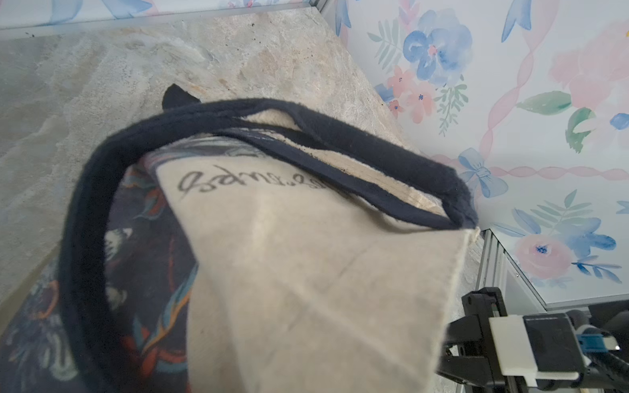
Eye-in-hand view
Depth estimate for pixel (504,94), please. 54.1 cm.
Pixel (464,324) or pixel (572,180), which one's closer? Pixel (464,324).
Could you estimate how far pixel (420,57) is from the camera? 60.1 cm.
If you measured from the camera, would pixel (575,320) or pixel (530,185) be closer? Pixel (575,320).
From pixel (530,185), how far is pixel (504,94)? 21.3 cm.
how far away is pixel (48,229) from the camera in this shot 25.0 cm.
